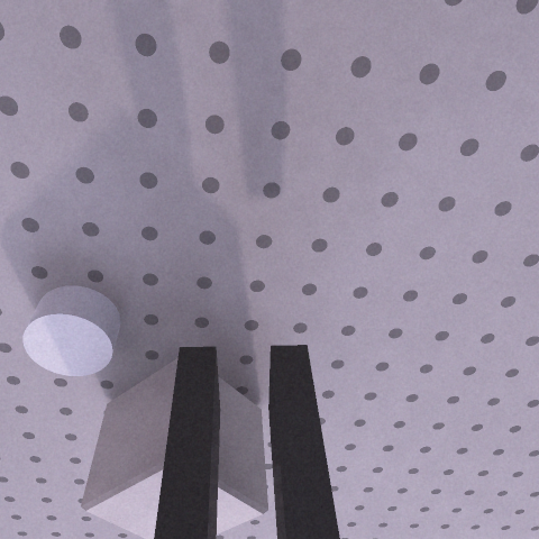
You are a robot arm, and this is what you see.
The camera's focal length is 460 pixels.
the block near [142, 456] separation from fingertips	4 centimeters
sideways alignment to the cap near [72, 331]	left 5 centimeters
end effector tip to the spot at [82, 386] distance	7 centimeters
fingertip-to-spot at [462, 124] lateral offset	right 5 centimeters
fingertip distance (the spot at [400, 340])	6 centimeters
